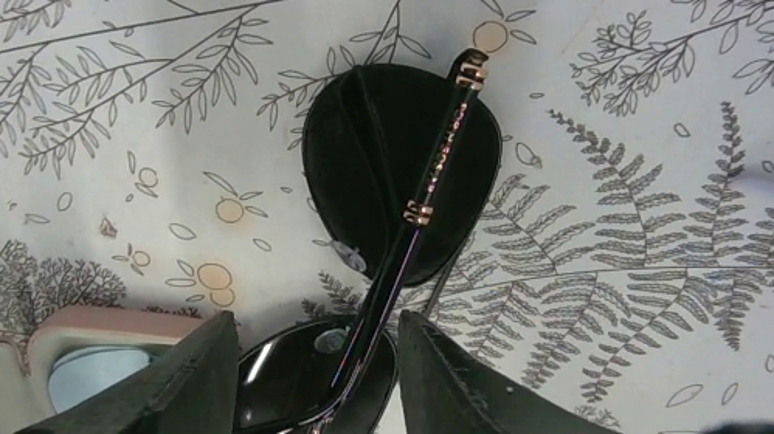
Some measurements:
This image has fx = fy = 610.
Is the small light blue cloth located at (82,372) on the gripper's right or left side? left
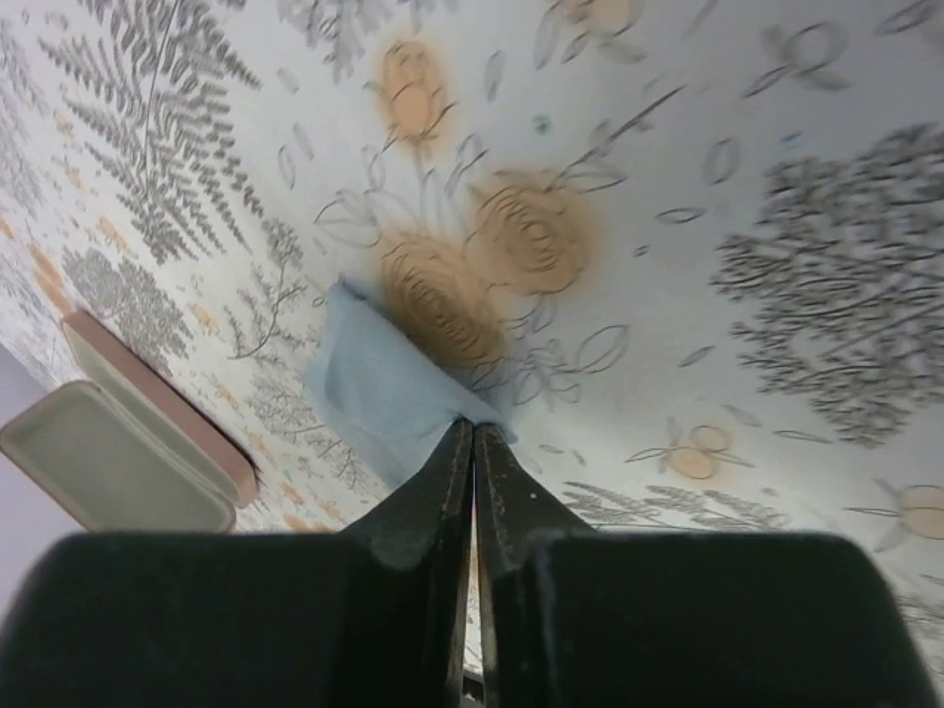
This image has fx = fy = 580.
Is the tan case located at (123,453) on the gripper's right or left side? left
